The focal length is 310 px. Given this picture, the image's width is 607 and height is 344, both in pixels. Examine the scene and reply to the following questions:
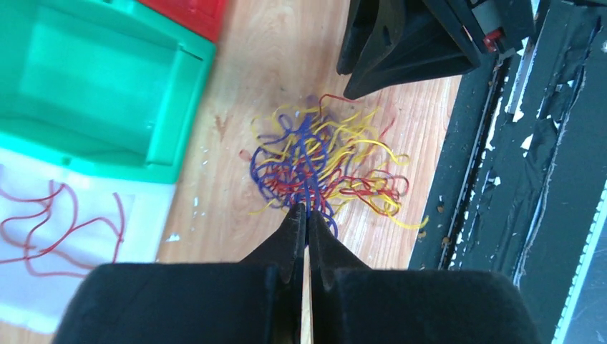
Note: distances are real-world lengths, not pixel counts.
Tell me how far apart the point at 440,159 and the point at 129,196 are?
0.274 meters

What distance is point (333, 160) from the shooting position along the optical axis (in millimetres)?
283

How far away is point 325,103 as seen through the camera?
282 millimetres

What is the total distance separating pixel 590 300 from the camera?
0.295 m

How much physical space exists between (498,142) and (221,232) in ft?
0.898

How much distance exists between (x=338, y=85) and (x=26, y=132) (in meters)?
0.246

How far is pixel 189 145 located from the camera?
0.939ft

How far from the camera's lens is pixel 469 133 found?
0.948 ft

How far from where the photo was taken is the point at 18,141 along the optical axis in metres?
0.207

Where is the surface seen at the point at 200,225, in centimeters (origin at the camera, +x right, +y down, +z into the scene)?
(-10.4, 4.8, 29.4)

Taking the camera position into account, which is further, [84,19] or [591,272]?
[591,272]

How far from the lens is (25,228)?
0.290 metres

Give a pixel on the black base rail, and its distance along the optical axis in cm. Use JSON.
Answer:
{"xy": [502, 179], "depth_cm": 28.8}

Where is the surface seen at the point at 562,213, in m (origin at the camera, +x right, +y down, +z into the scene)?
(0.239, 0.036, 0.287)

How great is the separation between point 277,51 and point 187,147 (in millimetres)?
120

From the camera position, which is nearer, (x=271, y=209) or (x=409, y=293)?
(x=409, y=293)

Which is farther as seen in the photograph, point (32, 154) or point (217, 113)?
point (217, 113)

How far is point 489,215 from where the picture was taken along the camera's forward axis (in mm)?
292
